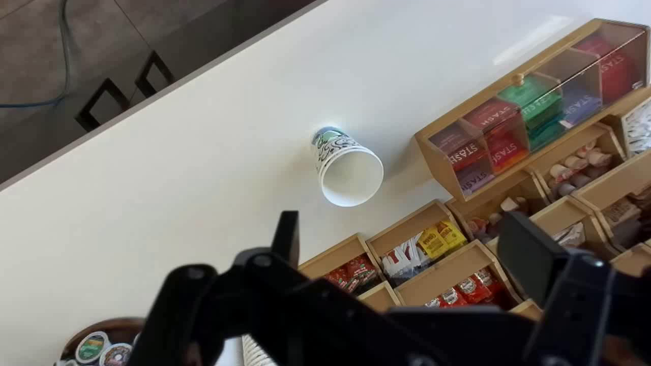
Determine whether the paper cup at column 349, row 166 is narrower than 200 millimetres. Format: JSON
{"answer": true}

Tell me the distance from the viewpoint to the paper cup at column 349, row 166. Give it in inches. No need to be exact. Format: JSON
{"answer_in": 20}

